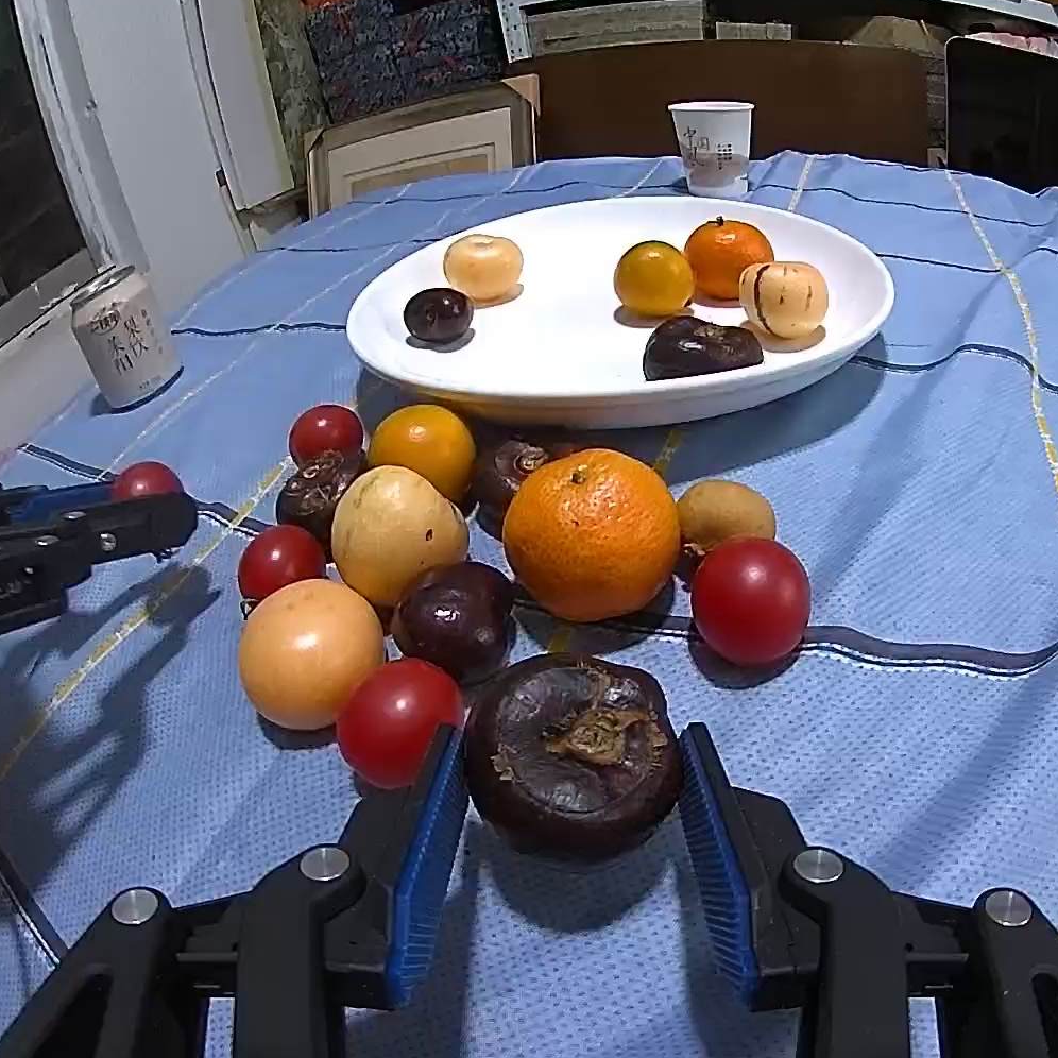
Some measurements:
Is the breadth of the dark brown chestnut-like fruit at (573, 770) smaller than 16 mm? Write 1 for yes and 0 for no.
0

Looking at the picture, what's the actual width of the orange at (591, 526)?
Approximately 45 mm

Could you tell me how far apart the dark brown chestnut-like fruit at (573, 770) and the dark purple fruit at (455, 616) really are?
Approximately 63 mm

